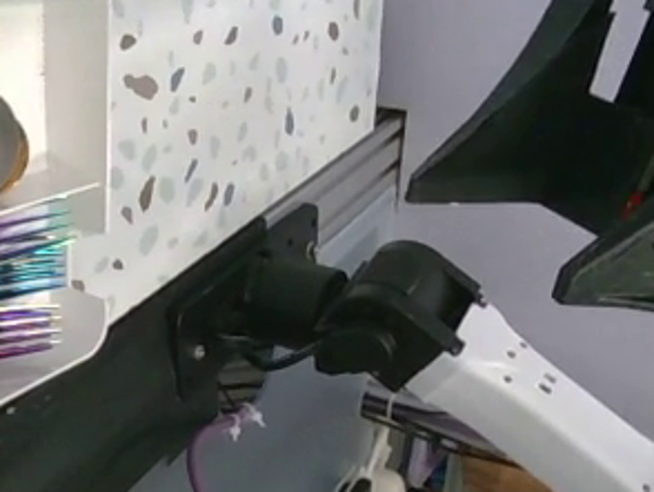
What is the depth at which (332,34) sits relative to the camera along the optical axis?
668 mm

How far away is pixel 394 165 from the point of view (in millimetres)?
857

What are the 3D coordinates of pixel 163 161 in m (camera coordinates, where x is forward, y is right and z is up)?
(0.495, -0.093, 0.047)

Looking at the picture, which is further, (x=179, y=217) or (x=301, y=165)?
(x=301, y=165)

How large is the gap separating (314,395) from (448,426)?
7.45 inches

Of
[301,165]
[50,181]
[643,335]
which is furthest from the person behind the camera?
[643,335]

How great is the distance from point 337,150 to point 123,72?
0.305 metres

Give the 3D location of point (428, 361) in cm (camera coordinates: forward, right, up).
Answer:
(54.0, 6.1, -7.2)

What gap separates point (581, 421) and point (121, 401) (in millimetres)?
284

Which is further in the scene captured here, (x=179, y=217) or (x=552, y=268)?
(x=552, y=268)

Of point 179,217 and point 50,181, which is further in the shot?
point 179,217

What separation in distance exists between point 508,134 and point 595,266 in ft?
0.296

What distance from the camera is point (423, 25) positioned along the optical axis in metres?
0.798

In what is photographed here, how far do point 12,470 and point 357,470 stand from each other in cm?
59.6

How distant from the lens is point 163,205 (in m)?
0.504

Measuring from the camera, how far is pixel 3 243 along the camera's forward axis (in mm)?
362

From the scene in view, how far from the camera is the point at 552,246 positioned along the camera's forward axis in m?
0.840

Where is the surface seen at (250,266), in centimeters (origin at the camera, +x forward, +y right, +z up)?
(59.3, -5.3, -1.4)

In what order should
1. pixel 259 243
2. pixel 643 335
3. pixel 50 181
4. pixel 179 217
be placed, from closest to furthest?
pixel 50 181 → pixel 179 217 → pixel 259 243 → pixel 643 335

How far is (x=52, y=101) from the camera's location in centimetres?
38.6

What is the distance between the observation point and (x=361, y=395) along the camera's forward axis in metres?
0.909

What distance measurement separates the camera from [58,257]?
0.384 meters

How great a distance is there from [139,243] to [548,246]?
1.543 ft
